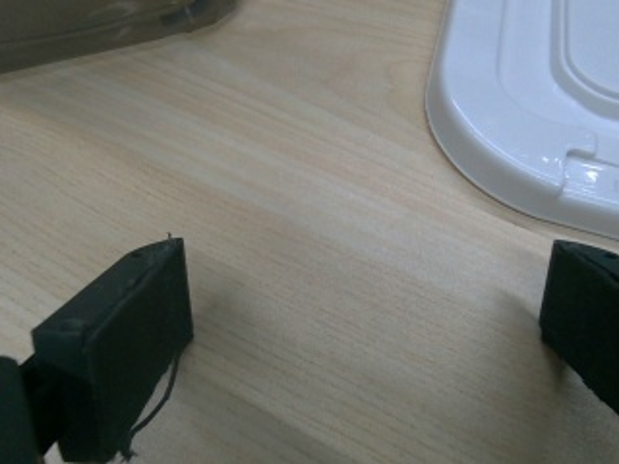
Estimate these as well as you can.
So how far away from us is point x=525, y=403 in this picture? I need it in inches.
Approx. 3.5 in.
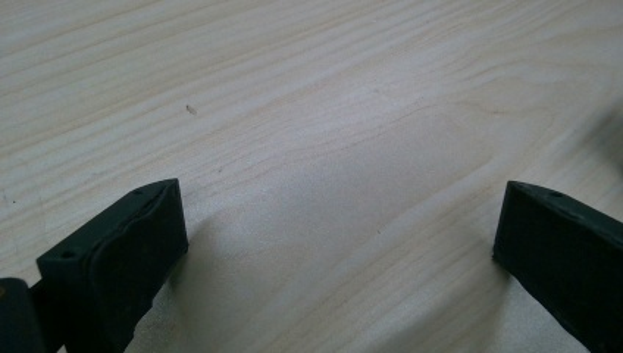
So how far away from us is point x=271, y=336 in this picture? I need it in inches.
Approx. 3.4 in.
